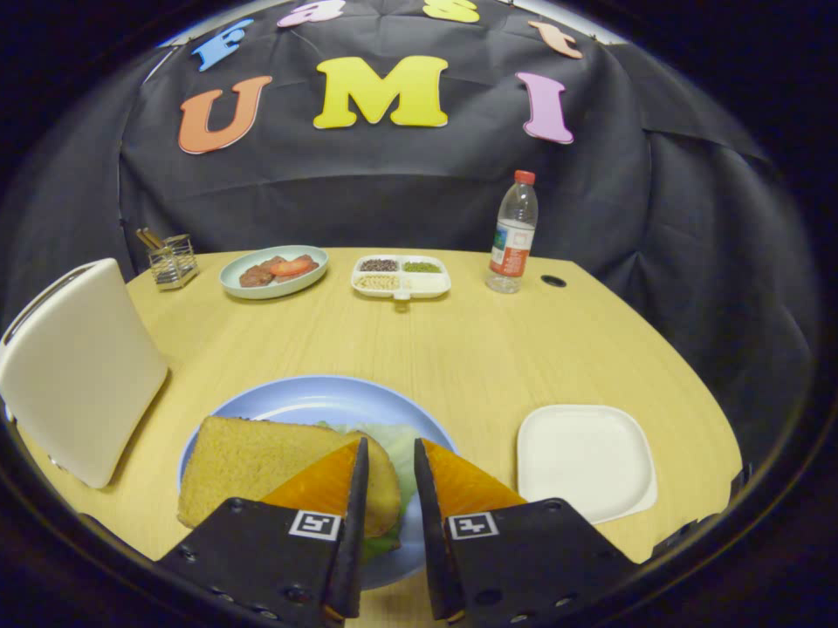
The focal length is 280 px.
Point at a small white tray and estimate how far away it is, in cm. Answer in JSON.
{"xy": [420, 284], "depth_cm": 44.8}
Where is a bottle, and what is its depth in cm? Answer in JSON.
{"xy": [518, 216], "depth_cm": 38.9}
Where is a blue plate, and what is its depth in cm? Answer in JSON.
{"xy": [308, 399], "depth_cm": 22.7}
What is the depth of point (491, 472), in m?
0.18
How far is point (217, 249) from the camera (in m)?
0.70
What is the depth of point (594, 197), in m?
0.65
